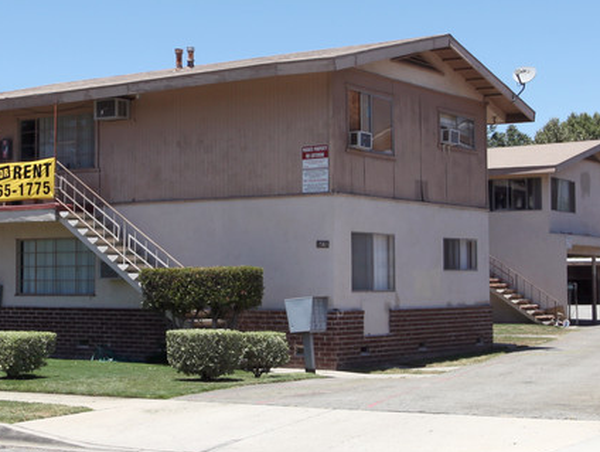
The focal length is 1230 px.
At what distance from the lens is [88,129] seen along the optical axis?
28.1 metres

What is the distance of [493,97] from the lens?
3098 centimetres

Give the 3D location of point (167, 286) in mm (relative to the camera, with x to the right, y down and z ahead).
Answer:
(-2549, 1177, 23635)

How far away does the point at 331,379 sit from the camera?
22.0m

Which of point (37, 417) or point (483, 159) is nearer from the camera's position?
point (37, 417)

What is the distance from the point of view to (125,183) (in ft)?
89.6

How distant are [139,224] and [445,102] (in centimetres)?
779

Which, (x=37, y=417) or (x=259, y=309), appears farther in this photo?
(x=259, y=309)

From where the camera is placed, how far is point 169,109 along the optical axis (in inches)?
1052

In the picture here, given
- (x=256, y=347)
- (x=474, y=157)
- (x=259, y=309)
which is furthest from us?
(x=474, y=157)

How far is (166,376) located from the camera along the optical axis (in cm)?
2191

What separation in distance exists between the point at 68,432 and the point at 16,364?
20.2 feet

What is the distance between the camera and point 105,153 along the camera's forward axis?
2759cm

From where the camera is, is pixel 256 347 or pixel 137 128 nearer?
pixel 256 347

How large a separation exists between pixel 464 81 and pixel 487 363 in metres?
7.53

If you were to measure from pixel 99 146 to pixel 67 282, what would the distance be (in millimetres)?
3212

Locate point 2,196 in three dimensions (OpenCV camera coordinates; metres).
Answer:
(-6.81, -0.68, 27.65)

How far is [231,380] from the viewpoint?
21211 mm

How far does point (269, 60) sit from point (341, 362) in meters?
6.42

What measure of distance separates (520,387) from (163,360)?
829 cm

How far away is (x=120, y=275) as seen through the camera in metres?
25.7

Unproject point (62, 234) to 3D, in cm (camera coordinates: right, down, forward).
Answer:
(-543, 20, 2788)

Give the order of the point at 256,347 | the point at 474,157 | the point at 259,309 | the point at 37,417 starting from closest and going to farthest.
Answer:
1. the point at 37,417
2. the point at 256,347
3. the point at 259,309
4. the point at 474,157
